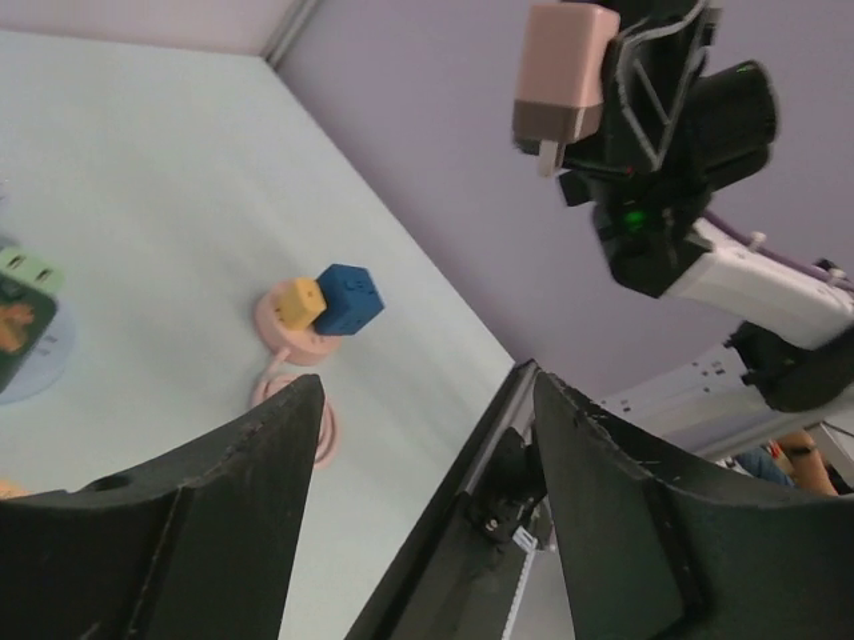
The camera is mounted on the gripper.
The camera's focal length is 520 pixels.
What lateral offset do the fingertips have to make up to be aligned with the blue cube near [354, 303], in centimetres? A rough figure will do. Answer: In the left-right direction, the blue cube near [354, 303] is displaced from the claw by 8 centimetres to the left.
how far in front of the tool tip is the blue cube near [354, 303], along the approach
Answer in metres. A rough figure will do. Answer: To be level with the blue cube near [354, 303], the gripper must still advance 0.30 metres.
